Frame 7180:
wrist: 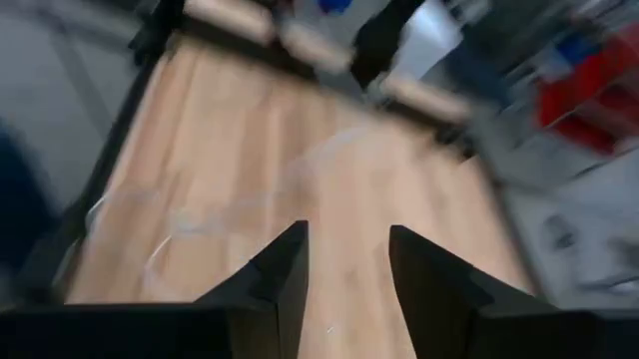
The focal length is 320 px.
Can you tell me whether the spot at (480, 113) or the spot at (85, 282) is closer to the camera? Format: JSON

{"result": "spot at (85, 282)"}

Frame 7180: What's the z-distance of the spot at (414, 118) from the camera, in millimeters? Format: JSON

{"result_mm": 737}

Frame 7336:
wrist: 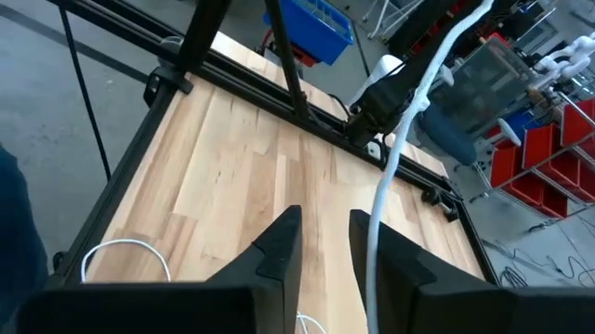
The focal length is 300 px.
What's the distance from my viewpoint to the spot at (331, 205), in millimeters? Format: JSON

{"result_mm": 513}

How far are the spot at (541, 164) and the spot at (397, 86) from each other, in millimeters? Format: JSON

{"result_mm": 2755}

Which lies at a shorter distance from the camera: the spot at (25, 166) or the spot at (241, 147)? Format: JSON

{"result": "spot at (241, 147)"}

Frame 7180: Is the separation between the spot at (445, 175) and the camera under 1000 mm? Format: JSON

{"result": true}

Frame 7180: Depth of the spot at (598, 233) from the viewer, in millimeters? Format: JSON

{"result_mm": 2667}

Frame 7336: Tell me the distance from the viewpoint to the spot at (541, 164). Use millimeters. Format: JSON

{"result_mm": 2544}

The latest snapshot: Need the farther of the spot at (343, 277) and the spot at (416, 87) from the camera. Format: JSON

{"result": "spot at (416, 87)"}

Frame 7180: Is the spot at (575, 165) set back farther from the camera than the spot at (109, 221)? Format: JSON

{"result": true}

